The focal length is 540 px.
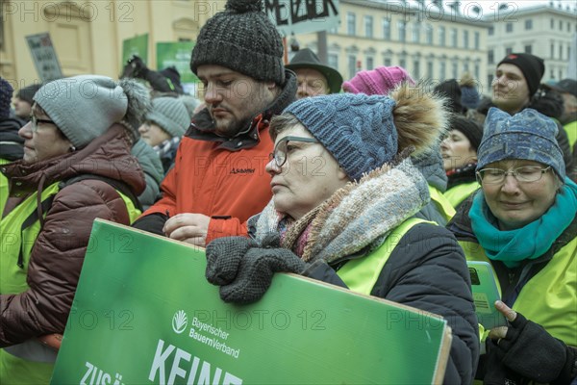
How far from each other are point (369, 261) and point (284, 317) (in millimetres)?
339

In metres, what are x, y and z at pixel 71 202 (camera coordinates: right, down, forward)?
(-0.90, 0.04, 2.23)

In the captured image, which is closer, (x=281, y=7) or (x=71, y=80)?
(x=71, y=80)

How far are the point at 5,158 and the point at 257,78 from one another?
200cm

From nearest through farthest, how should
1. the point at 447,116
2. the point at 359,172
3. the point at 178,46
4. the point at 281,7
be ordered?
the point at 359,172 < the point at 447,116 < the point at 281,7 < the point at 178,46

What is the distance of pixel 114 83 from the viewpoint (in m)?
2.76

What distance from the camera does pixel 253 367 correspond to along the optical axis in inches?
54.3

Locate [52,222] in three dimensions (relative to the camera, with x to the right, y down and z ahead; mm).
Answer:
(-968, 124, 2205)

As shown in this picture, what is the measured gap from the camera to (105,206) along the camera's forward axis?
232cm

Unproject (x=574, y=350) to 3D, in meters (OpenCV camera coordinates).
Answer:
(1.07, 0.59, 2.01)

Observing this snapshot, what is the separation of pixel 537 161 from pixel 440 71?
46780 millimetres

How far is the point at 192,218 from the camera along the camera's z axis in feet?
6.34

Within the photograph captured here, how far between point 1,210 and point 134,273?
1811 millimetres

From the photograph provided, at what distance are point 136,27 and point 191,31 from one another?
91.2 inches

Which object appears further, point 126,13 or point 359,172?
point 126,13

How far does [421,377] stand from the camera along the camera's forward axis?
3.69 ft

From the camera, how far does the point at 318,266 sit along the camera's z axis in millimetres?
1473

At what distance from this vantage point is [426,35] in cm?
4456

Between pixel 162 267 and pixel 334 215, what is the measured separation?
58 cm

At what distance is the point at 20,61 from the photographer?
18.7 meters

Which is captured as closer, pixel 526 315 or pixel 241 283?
pixel 241 283

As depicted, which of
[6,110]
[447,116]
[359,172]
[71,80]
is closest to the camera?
[359,172]

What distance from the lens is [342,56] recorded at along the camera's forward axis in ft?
135
